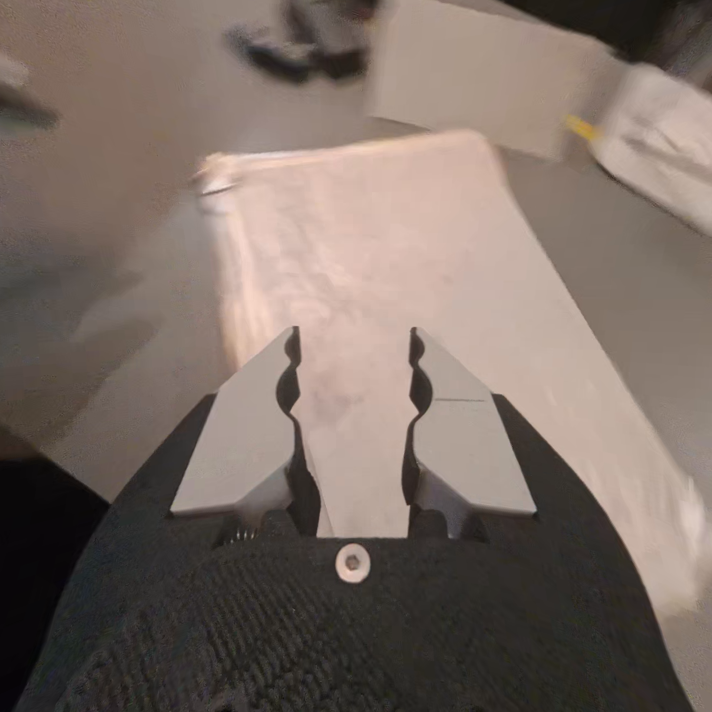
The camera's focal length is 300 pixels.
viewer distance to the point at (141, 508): 6.2cm
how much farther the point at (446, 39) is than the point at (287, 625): 26.2cm
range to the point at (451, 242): 30.3cm
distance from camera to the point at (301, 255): 28.1cm
